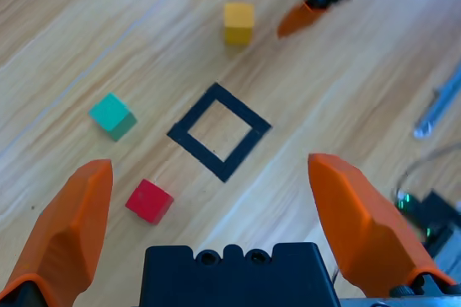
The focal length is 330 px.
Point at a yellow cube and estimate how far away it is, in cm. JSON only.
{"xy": [238, 14], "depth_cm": 44.7}
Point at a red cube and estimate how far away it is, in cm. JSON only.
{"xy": [149, 201], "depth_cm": 38.5}
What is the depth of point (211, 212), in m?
0.420
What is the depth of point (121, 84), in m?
0.473
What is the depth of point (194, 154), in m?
0.441
